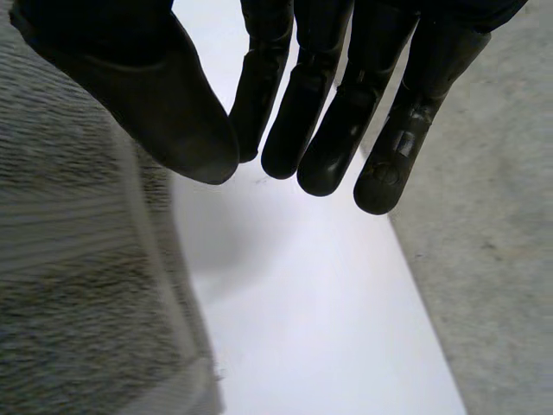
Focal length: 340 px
which is deeper the spot at (412, 270) or the spot at (320, 316) The spot at (412, 270) is further away.
From this vantage point, how far off is the spot at (448, 98) in cm? Close to 44.7 centimetres.
The spot at (490, 296) is how far from the camera in cm? Looks like 43.9 centimetres.
How far off is the spot at (373, 358) from whoever took this picture in cm? About 36.1 centimetres.
please estimate depth for the spot at (333, 207)
(in cm) About 40.3 centimetres.
Straight-line distance, the spot at (333, 207) to the spot at (490, 296) in cm? Just about 24.4 centimetres.
